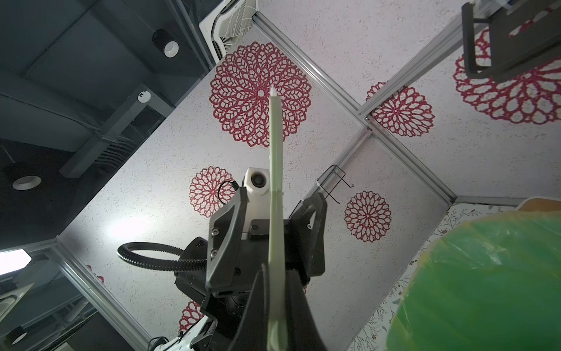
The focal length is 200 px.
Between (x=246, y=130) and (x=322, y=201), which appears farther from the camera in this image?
(x=246, y=130)

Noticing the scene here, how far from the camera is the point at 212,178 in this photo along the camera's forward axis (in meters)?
0.709

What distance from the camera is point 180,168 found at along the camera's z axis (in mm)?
710

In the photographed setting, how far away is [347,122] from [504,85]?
40.6 cm

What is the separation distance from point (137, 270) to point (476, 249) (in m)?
0.879

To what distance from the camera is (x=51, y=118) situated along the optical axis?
199.3 cm

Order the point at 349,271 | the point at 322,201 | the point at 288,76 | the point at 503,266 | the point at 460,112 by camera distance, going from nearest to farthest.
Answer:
the point at 322,201
the point at 503,266
the point at 460,112
the point at 349,271
the point at 288,76

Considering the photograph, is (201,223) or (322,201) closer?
(322,201)

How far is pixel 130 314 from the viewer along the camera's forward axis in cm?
66.3

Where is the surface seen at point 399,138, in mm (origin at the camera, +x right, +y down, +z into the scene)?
(426, -106, 691)

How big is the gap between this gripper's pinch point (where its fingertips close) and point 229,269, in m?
0.077

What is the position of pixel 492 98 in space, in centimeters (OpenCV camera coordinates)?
(43.5, -13.8, 39.9)

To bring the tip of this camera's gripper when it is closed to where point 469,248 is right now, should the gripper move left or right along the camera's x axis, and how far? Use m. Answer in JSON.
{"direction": "right", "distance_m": 0.226}

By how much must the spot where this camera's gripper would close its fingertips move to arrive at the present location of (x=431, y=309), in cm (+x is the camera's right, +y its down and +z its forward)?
(19.3, 11.3, 15.1)

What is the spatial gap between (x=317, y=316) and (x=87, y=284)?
78.3cm

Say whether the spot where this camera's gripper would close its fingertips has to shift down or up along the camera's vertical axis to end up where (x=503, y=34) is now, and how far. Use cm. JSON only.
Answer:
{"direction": "up", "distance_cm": 22.9}

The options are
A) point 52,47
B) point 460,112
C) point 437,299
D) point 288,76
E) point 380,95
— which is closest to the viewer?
point 437,299

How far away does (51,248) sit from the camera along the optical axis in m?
0.658

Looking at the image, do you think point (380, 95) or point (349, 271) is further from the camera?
point (349, 271)

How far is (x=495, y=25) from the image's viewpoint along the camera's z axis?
284 mm

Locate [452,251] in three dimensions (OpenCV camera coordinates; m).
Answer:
(0.216, 0.094, 0.243)

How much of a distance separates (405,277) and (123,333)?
3.041 feet

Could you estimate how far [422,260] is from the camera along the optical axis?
0.861 feet

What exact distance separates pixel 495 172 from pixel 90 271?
1.270 meters

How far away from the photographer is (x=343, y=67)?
63.6 cm

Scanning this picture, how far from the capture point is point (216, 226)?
180mm

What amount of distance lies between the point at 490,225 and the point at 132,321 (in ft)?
3.109
